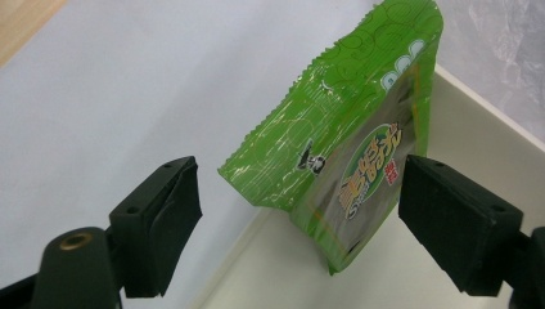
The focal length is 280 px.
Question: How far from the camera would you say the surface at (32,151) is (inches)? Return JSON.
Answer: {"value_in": 8.1}

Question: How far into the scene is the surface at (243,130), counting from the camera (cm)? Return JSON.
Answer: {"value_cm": 22.0}

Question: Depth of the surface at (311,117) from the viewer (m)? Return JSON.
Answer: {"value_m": 0.110}

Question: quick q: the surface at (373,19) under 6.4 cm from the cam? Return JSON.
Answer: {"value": false}

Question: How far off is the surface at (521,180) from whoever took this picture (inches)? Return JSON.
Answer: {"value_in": 7.2}

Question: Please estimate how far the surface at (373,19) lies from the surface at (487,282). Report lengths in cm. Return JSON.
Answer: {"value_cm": 10.5}

